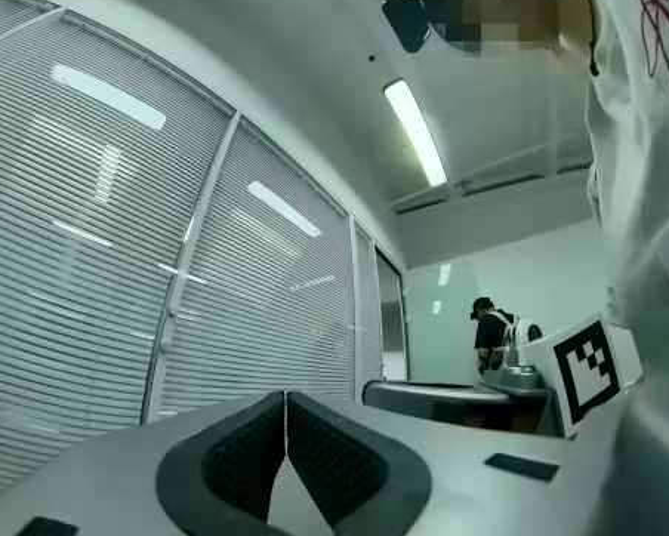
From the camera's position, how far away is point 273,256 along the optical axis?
0.99 m

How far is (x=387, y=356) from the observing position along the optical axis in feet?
6.28

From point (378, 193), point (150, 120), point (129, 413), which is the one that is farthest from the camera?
point (378, 193)

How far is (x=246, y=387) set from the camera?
26.87 inches

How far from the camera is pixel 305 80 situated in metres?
2.02

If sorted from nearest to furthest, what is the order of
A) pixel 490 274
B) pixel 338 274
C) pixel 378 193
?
pixel 338 274
pixel 490 274
pixel 378 193

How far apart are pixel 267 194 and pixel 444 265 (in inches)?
98.93

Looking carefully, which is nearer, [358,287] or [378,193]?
[358,287]

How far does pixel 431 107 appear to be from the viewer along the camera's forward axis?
7.598 feet

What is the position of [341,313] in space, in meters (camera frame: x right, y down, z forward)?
(0.045, 0.276, 1.364)

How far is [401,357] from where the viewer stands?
7.364ft

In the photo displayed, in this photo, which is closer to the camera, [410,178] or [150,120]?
[150,120]

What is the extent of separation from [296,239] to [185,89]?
3.201ft

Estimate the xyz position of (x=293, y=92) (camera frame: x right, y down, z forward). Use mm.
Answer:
(-303, -1658, 1807)

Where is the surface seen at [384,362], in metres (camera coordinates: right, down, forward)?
(0.441, 0.786, 1.826)

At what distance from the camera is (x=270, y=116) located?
1.31 meters

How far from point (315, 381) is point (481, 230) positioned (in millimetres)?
3089

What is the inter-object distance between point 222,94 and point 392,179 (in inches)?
106.77

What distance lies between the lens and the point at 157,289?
534 mm

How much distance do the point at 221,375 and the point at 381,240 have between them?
213.9 centimetres

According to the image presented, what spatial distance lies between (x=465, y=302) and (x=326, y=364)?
2115 mm

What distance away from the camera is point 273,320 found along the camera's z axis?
0.89 metres

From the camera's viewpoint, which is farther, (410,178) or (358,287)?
(410,178)
